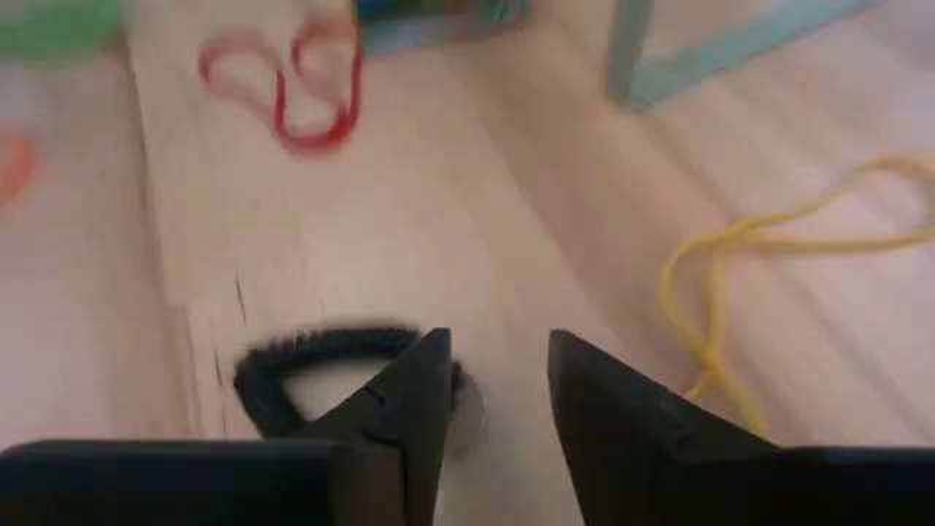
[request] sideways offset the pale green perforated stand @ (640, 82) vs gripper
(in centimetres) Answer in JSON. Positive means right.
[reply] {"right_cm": 5.0}
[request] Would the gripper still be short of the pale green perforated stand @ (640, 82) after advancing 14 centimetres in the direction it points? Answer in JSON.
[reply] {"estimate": false}
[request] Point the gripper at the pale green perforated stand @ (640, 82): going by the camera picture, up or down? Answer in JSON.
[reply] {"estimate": "up"}
